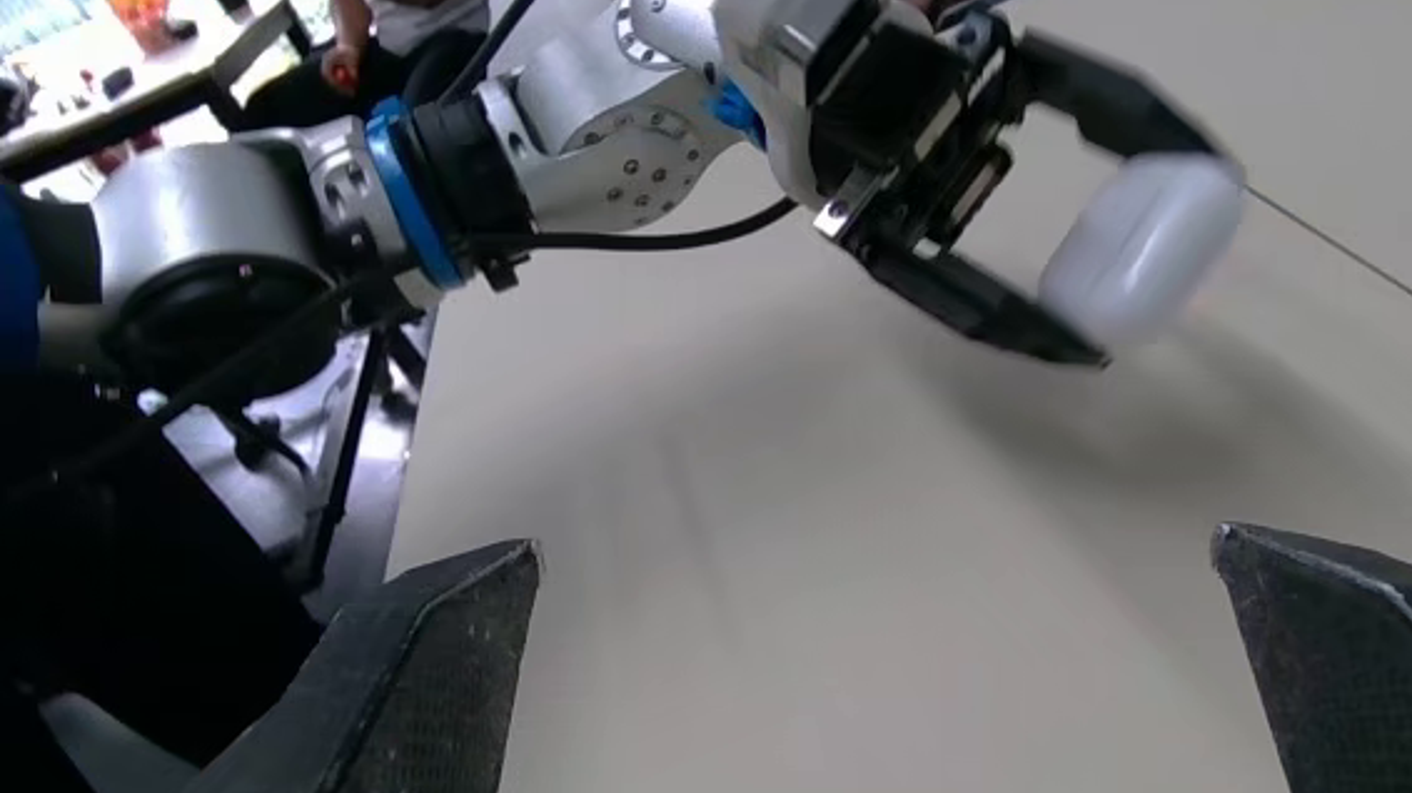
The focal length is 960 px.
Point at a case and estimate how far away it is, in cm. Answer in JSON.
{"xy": [1141, 245], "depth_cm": 23.2}
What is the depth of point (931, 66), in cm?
25.4
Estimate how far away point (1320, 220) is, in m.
0.36
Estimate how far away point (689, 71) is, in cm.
30.7
